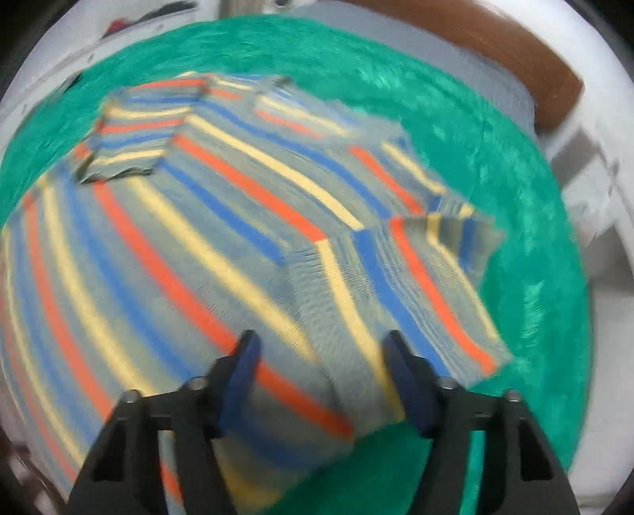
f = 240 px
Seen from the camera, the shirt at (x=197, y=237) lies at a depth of 11.8 centimeters.
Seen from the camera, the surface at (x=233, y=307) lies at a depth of 10.8 centimeters.
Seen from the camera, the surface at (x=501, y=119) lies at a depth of 41.3 centimeters.
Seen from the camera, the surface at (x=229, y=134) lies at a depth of 15.5 centimeters.
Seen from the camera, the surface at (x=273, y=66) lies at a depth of 24.2 centimeters.
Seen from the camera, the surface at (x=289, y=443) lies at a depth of 9.0 centimeters.
